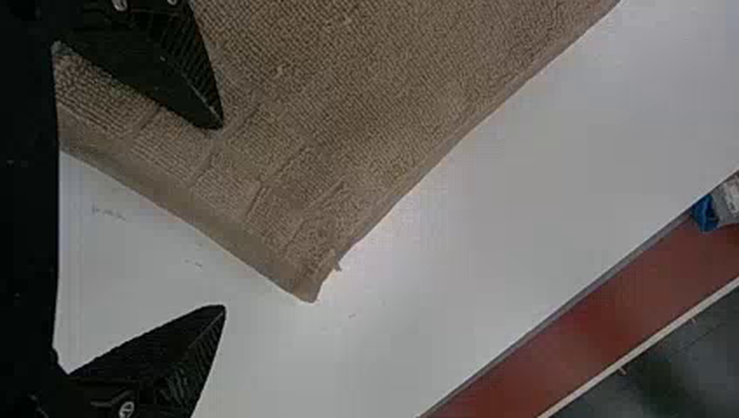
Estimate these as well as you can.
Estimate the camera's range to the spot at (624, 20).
20.2 centimeters
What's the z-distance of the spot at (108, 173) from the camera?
17.1 centimeters
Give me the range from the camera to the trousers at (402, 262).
I'd need a view that shows the trousers, and this one doesn't.
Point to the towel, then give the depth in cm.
(349, 112), 18.8 centimeters
